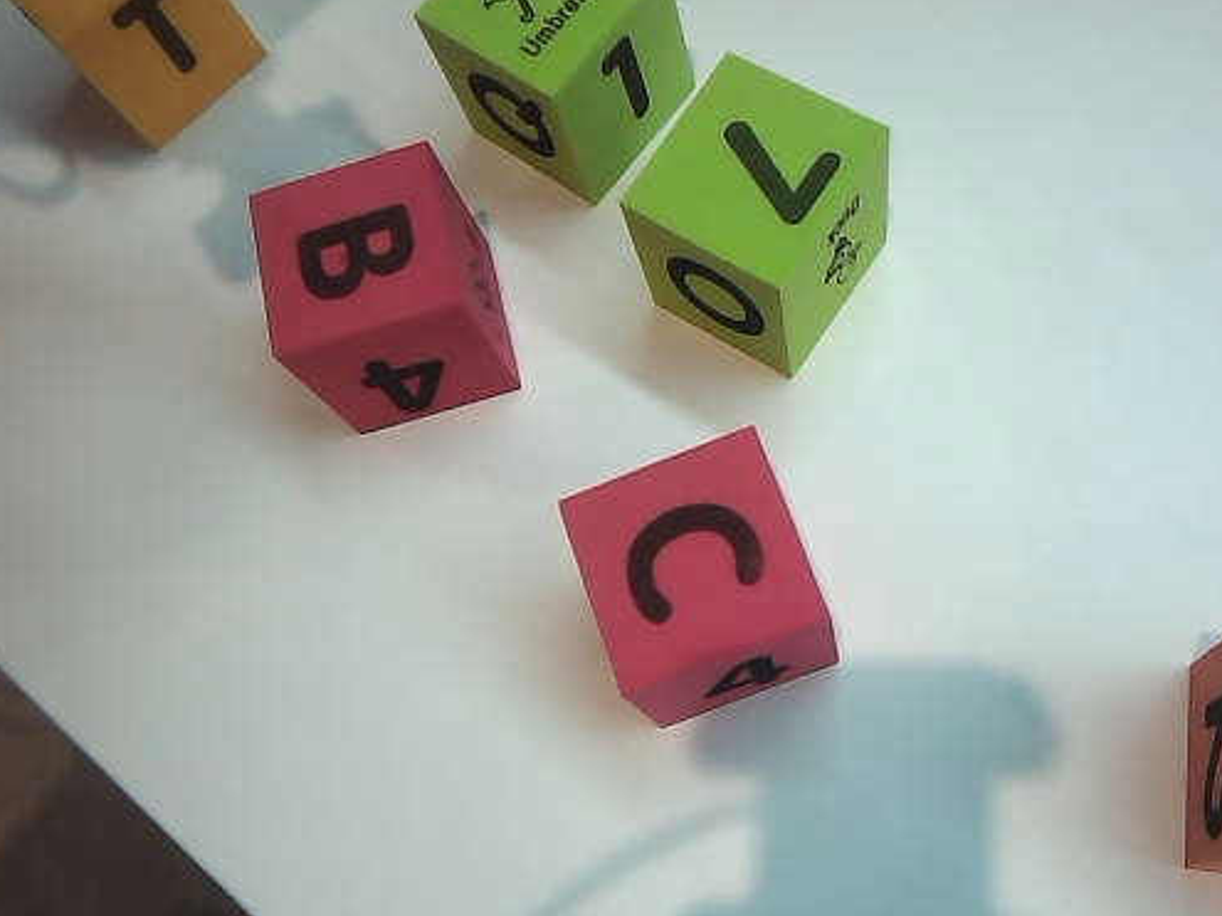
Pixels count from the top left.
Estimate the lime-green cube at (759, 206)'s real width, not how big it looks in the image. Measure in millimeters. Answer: 67 millimeters
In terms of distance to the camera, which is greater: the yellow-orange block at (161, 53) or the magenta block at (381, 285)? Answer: the yellow-orange block
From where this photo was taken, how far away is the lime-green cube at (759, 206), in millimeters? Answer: 278 millimeters
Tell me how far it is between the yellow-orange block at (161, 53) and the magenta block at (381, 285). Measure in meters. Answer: 0.140 meters
